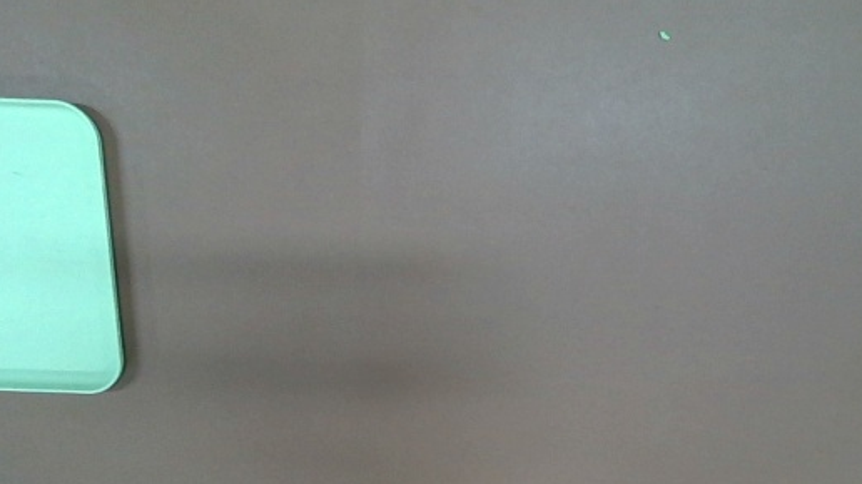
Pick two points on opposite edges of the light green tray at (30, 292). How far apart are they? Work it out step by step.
True size ≈ 26.9 cm
Opposite edges: (33, 100), (33, 389)
Apparent size = 389 - 100 = 289 px
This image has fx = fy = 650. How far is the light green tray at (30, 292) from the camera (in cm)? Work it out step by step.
Depth = focal length * true size / apparent size = 650 * 26.9 / 289 = 60.5 cm
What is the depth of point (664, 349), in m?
0.606
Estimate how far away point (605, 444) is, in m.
0.631
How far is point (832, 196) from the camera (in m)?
0.567
